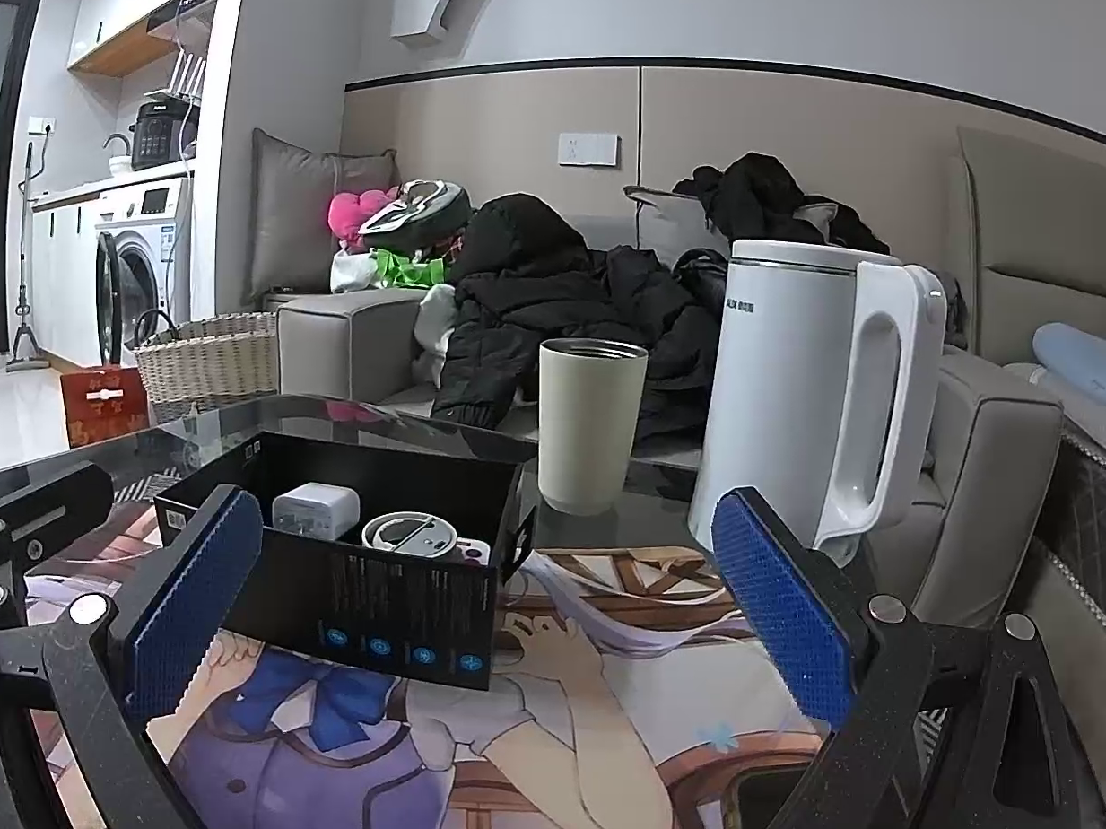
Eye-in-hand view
Not the length, the width: how wide is the cream tumbler? Use centimeters. Just the number.
7.2
Figure out the length of the cream tumbler. Use centimeters. Just the number.
14.4
Which has the lower depth value, the white kettle or the cream tumbler?
white kettle
Distance of the white kettle seen at (828, 359) relative to the cream tumbler seen at (588, 391)? Use centimeters. Just the number.
16.9
